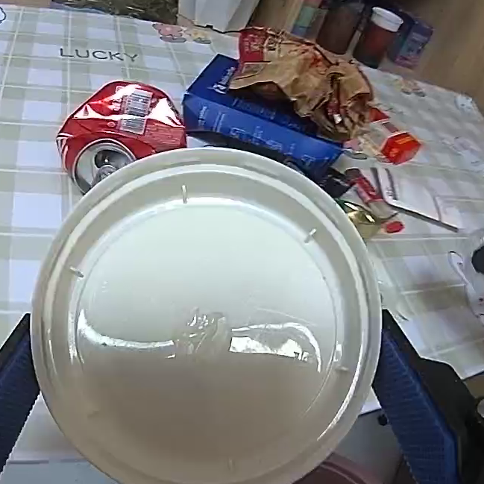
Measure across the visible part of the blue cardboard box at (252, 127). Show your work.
Physical size ≈ 14.0 cm
Endpoints: (195, 81), (312, 175)
Size in pixels = sqrt((312 - 195)^2 + (175 - 81)^2) = 150 px
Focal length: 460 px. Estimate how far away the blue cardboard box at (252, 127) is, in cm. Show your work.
Distance from the camera = focal length * physical size / size in pixels = 460 * 14.0 / 150 = 42.9 cm
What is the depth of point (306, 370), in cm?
11.8
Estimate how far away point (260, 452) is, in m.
0.108
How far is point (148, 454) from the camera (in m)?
0.103
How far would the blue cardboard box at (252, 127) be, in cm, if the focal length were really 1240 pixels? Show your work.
Distance from the camera = focal length * physical size / size in pixels = 1240 * 14.0 / 150 = 115.7 cm
